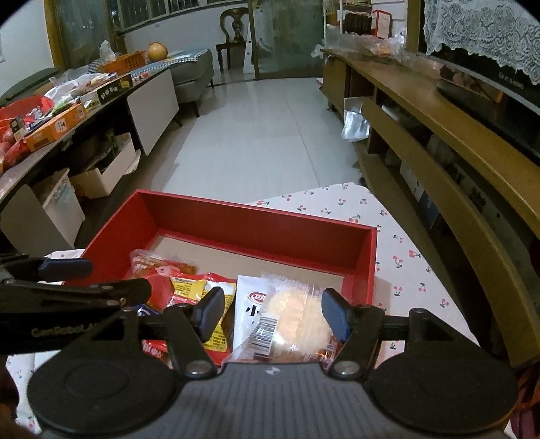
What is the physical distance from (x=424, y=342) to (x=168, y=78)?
148.9 centimetres

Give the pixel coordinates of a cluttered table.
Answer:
[68, 111]

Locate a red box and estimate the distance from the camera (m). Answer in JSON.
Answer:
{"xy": [256, 220], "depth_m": 0.255}

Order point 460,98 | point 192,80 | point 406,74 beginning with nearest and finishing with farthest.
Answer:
point 460,98, point 406,74, point 192,80

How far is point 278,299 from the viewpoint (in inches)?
7.47

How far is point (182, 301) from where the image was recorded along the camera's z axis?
0.711 feet

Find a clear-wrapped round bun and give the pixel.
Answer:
[297, 320]

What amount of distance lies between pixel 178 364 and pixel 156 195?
0.868 feet

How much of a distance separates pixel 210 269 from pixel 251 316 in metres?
0.089

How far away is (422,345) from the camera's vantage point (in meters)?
0.059

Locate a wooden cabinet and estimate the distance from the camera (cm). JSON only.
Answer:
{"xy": [438, 134], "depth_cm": 29.6}

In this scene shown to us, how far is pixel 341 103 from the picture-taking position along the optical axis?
1.042 metres

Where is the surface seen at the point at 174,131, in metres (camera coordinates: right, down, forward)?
(-0.575, -0.611, 1.321)

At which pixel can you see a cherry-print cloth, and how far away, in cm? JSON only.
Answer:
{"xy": [398, 243], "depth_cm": 29.2}

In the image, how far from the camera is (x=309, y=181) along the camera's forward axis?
34.39 inches

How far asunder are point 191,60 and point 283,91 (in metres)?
0.832

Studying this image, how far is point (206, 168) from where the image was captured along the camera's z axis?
99.0 cm

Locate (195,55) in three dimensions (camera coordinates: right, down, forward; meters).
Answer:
(-0.456, -1.058, 1.162)

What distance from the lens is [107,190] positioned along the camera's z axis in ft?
2.174

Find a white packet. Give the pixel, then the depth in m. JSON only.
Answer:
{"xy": [249, 304], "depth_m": 0.227}

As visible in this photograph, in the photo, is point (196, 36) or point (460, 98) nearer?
point (460, 98)

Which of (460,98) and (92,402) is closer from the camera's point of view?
(92,402)

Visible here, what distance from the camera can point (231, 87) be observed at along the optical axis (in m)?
1.974
